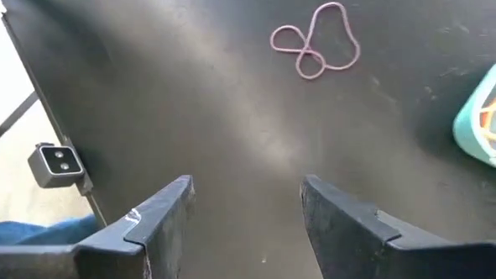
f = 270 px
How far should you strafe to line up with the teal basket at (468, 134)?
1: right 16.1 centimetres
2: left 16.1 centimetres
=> 1
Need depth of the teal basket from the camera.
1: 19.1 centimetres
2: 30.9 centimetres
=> 1
